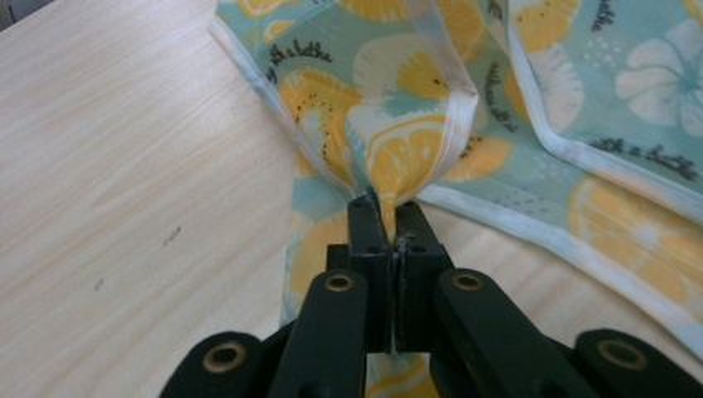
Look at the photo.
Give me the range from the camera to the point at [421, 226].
The depth is 9 centimeters.
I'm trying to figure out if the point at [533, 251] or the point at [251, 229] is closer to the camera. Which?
The point at [533, 251] is closest.
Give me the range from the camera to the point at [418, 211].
10 centimeters.
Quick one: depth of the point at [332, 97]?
12 centimeters from the camera.
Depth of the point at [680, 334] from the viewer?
I'd say 11 centimeters.
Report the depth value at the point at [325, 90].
Estimated at 12 centimeters.
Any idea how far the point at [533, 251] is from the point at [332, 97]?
They're about 8 centimeters apart.
